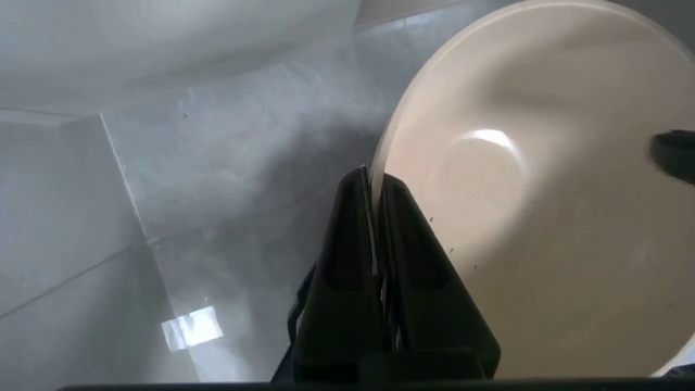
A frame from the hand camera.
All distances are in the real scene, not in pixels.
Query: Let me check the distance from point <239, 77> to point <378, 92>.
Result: ~24.7 cm
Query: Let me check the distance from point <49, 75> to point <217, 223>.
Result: ~39.1 cm
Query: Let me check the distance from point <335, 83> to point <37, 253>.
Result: ~50.1 cm
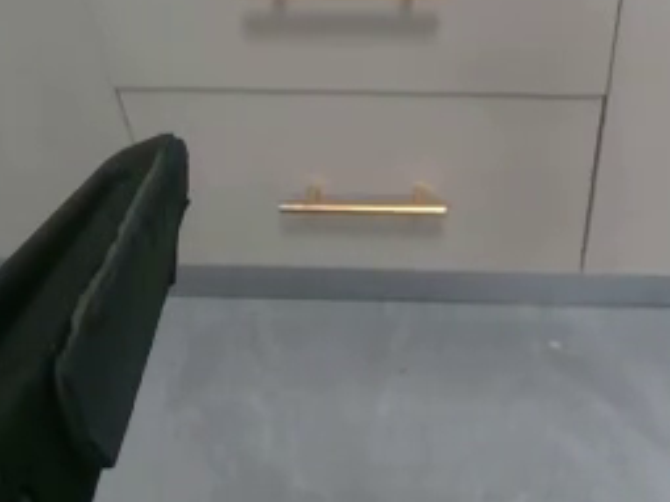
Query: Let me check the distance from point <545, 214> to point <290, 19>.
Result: ~28.7 cm
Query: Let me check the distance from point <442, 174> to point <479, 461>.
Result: ~27.5 cm
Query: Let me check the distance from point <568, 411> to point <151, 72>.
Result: ~49.9 cm
